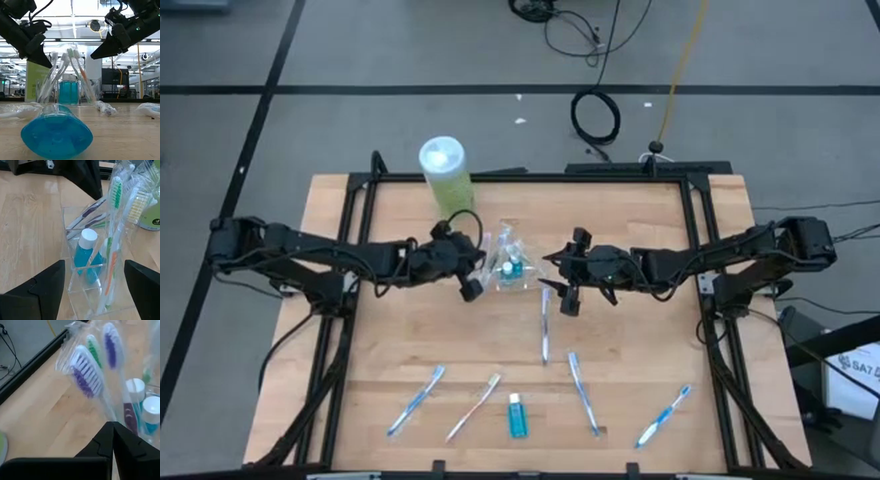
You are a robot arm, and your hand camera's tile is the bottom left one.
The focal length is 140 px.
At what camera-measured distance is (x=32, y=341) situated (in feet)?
7.31

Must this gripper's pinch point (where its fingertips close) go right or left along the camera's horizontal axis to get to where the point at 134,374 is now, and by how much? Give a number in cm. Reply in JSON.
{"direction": "right", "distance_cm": 8.8}

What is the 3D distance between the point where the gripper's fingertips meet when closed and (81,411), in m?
0.16

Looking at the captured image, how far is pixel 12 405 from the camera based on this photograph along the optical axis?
1.043ft

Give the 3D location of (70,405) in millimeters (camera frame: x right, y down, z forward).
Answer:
(-18, 10, 281)

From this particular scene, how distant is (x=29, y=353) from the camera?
6.753ft

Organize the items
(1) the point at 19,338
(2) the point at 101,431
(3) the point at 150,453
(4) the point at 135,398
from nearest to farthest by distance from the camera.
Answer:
(3) the point at 150,453 < (2) the point at 101,431 < (4) the point at 135,398 < (1) the point at 19,338

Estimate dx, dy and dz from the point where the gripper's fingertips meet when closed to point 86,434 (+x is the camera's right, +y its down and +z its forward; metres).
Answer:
(-0.014, 0.037, 0.130)

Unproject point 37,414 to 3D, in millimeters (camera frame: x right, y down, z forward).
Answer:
(-79, 27, 287)

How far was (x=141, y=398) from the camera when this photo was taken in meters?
0.15

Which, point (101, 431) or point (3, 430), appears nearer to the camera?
point (101, 431)

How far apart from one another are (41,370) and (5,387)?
3.37 inches

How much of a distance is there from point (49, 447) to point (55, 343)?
277 mm

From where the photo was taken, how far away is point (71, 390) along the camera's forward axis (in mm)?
303

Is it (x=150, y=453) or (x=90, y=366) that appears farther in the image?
(x=90, y=366)

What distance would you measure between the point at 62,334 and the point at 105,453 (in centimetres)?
41.5

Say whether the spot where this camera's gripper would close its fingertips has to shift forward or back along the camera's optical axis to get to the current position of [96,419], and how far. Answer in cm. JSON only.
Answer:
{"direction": "forward", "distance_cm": 14.2}

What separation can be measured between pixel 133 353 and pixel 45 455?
0.920 feet

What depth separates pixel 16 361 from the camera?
2.01m

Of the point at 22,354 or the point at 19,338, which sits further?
the point at 19,338

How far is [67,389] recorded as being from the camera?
30.7cm

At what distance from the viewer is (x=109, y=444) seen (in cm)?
6.9

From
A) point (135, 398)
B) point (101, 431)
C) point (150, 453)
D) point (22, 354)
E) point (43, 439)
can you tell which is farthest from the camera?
point (22, 354)

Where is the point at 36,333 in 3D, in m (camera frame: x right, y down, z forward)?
(-0.678, -1.051, 2.362)

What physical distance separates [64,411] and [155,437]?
0.16m

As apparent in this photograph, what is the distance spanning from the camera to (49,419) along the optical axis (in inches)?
10.77

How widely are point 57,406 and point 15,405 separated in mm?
93
